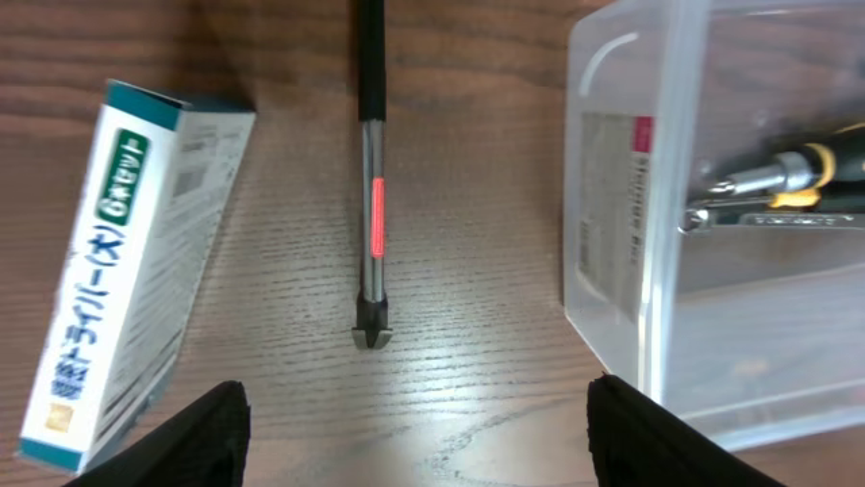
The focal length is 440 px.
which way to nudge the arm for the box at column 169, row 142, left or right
Left, no doubt.
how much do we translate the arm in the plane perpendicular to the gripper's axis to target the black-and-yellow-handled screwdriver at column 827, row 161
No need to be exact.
Go 211 mm right and 9 mm up.
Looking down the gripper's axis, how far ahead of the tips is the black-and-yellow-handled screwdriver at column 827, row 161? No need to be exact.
159 mm from the fingertips.
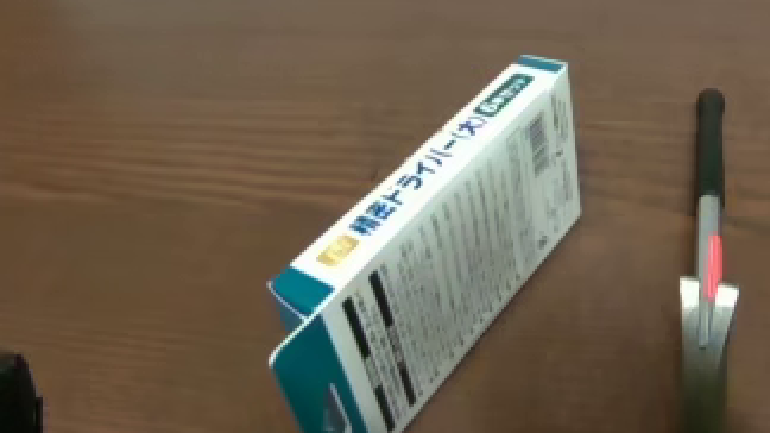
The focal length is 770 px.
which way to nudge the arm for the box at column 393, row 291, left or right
Left, no doubt.
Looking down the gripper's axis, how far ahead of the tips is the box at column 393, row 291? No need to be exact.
112 mm from the fingertips.
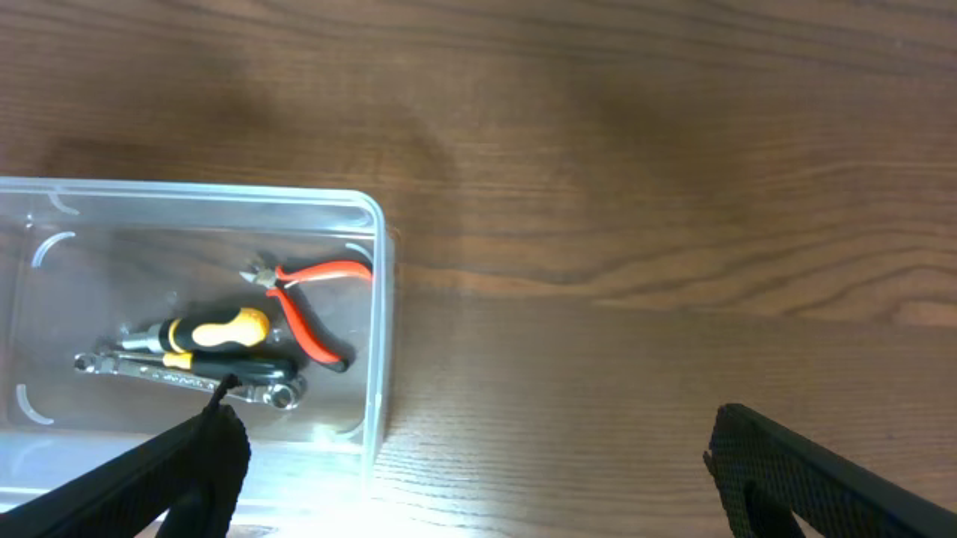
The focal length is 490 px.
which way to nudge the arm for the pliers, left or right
Left, no doubt.
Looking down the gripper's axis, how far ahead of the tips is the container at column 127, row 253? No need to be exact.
271 mm from the fingertips.
